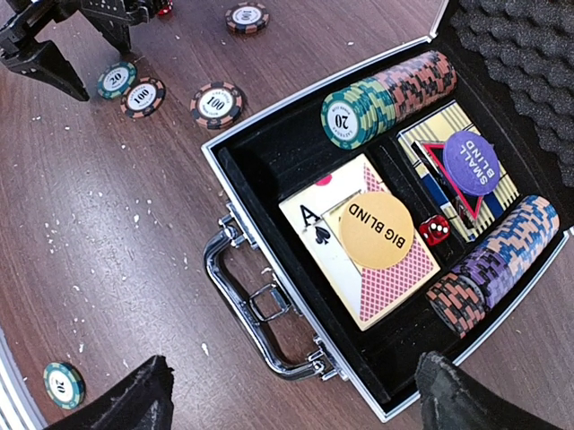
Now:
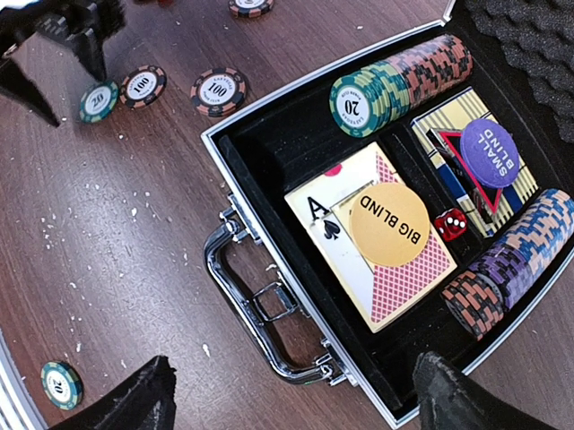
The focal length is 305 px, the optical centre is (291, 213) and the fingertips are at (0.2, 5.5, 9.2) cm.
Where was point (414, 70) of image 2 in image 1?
[400, 86]
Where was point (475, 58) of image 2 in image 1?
[459, 73]
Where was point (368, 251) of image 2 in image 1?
[356, 255]
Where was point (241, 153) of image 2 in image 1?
[239, 164]
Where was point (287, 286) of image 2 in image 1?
[281, 287]
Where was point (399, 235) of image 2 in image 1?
[385, 240]
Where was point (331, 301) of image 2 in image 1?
[322, 301]
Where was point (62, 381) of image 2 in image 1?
[65, 381]
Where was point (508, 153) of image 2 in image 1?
[489, 163]
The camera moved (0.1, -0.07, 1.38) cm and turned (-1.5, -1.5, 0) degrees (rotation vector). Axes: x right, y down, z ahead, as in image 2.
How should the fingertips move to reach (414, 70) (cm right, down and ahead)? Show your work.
In image 1: (400, 86)
Lens distortion: too large to triangulate
Depth by eye ≈ 16.4 cm
Right of the camera ≈ 7.6 cm
Down from the camera ≈ -8.9 cm
From the fingertips = (right, down, depth) − fingertips = (7.6, -8.9, 16.4) − (0.2, 5.5, 9.2) = (7.4, -14.4, 7.2) cm
Between the fingers? no
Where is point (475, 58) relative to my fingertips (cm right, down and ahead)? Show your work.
In image 1: (459, 73)
Lens distortion: too large to triangulate
Depth by eye ≈ 17.4 cm
Right of the camera ≈ 13.4 cm
Down from the camera ≈ -11.3 cm
From the fingertips = (right, down, depth) − fingertips = (13.4, -11.3, 17.4) − (0.2, 5.5, 9.2) = (13.2, -16.8, 8.2) cm
Between the fingers? no
